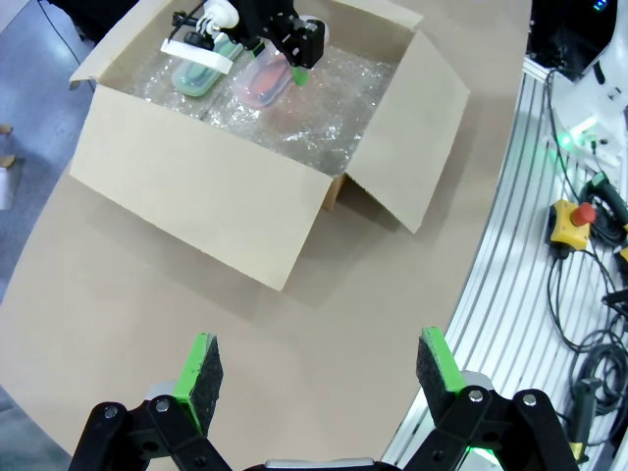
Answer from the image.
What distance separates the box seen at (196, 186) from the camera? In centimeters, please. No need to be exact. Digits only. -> 37
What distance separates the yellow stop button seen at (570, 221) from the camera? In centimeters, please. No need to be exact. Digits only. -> 55
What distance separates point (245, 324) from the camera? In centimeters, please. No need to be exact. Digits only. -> 41
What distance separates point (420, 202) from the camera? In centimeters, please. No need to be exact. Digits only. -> 40
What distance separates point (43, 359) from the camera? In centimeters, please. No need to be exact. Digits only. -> 39
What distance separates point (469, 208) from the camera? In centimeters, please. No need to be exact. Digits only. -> 45
